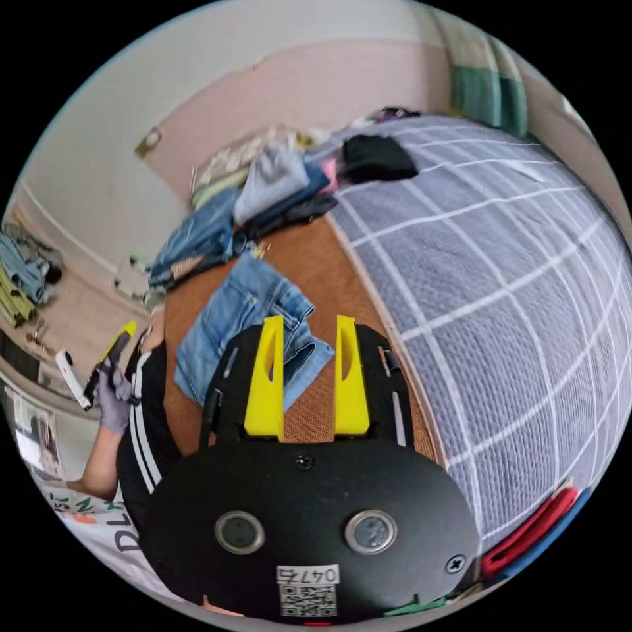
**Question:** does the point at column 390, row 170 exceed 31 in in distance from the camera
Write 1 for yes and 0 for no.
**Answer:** 0

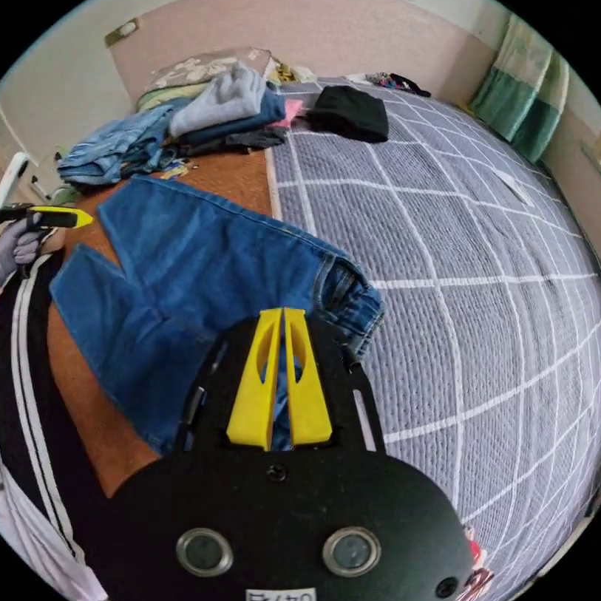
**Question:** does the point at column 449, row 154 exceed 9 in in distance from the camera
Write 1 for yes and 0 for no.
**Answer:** 1

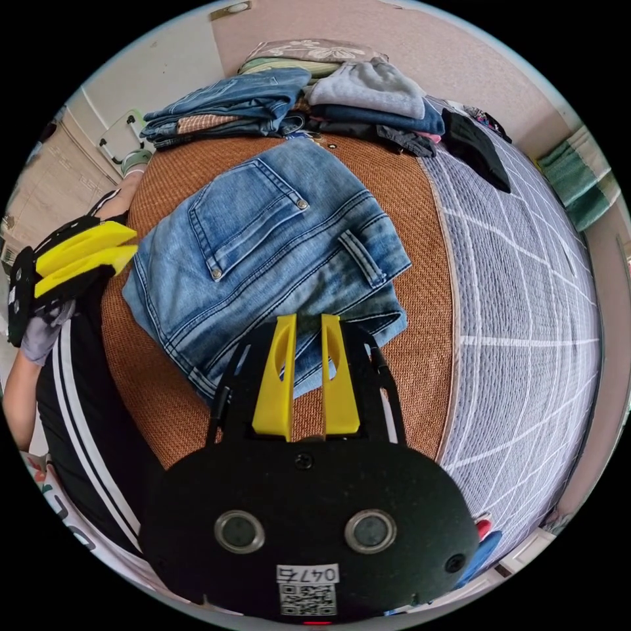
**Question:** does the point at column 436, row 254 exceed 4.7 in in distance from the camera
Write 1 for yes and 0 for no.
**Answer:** 1

